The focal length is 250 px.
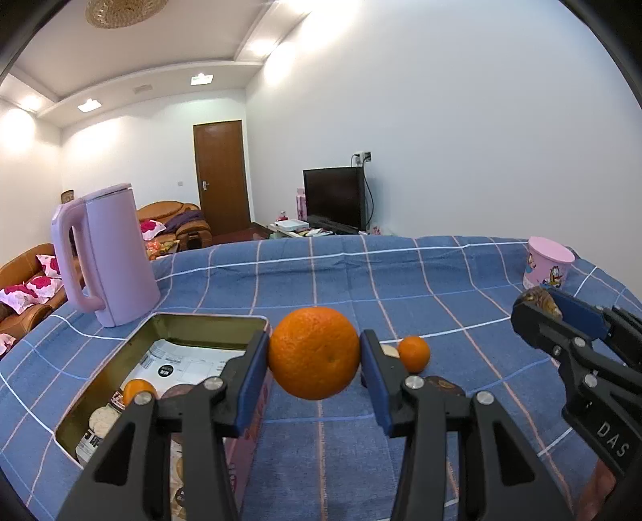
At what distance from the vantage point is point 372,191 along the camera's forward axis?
1637 mm

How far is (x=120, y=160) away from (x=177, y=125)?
1.134 metres

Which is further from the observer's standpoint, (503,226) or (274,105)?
(274,105)

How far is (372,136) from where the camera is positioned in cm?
146.6

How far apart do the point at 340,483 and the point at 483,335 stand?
0.228 m

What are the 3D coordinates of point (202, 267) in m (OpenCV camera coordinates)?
(-0.197, -0.011, 0.401)

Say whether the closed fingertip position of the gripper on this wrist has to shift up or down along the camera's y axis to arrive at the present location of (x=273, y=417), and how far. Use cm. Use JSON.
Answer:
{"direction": "down", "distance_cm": 8.2}

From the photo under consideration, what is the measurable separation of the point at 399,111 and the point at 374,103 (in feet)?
0.795

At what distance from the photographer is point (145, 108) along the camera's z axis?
2.680 metres

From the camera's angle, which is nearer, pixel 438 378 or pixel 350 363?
pixel 350 363

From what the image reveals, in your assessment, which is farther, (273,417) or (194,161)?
(194,161)

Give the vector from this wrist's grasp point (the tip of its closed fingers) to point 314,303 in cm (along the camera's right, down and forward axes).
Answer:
(0.1, 0.7, 21.0)

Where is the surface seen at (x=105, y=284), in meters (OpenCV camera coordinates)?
(-0.316, 0.016, 0.271)

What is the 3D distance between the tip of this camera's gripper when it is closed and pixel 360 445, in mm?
97

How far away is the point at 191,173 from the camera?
3527 millimetres

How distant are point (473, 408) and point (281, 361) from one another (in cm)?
8.0

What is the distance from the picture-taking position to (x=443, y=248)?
0.379 m

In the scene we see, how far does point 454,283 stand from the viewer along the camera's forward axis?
355 millimetres

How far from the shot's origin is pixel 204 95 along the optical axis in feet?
10.279

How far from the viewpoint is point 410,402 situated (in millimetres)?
69

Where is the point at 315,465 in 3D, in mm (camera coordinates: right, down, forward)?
(1, 133, 131)

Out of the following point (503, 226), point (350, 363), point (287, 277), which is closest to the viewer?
point (350, 363)

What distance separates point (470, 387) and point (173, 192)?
4370 mm

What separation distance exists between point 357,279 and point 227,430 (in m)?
0.324

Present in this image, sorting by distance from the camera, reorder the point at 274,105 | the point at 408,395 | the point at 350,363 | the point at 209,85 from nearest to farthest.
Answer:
1. the point at 408,395
2. the point at 350,363
3. the point at 274,105
4. the point at 209,85

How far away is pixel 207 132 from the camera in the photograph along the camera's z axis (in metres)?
3.427

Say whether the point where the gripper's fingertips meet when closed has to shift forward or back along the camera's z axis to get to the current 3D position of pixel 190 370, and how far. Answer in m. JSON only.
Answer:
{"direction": "forward", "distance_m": 0.088}
